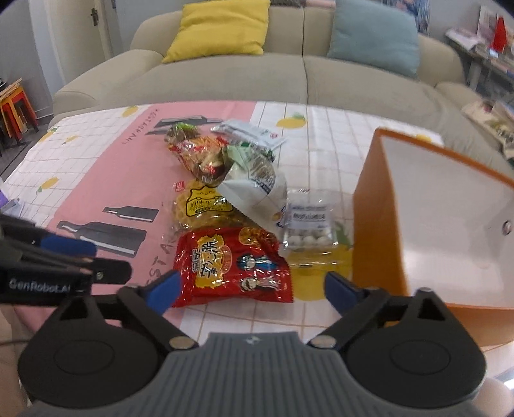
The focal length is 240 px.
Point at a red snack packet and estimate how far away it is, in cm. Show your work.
Pixel: (233, 266)
Edges: (173, 266), (287, 262)
Span in the image = √((287 − 173)² + (266 − 262)²) = 114 px
Physical span ≈ 12.0 cm
Depth = focal length × physical span / span in the image = 240 × 12.0 / 114 = 25.3 cm
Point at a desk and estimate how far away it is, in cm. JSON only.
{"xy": [321, 128], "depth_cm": 45.8}
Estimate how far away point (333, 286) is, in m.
0.118
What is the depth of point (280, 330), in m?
0.216
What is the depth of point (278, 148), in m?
0.407
